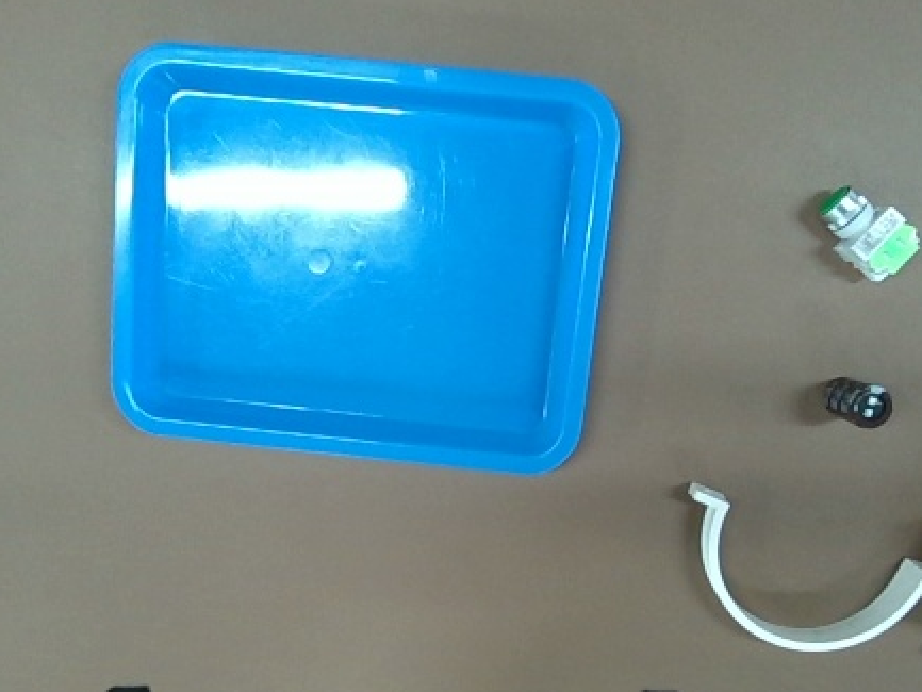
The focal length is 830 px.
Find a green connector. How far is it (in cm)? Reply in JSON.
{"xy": [867, 235], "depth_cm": 54.1}
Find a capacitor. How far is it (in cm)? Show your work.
Pixel: (859, 401)
Edges: (825, 402), (891, 402)
Apparent size = 891 - 825 = 66 px
True size ≈ 4.2 cm
Depth = focal length × true size / apparent size = 830 × 4.2 / 66 = 52.8 cm
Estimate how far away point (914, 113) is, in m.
0.551
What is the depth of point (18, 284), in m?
0.600
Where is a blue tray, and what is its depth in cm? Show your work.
Pixel: (145, 226)
Edges: (116, 230), (601, 283)
Apparent size = √((601 - 116)² + (283 - 230)²) = 488 px
True size ≈ 33.0 cm
Depth = focal length × true size / apparent size = 830 × 33.0 / 488 = 56.1 cm
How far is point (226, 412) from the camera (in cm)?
59.8
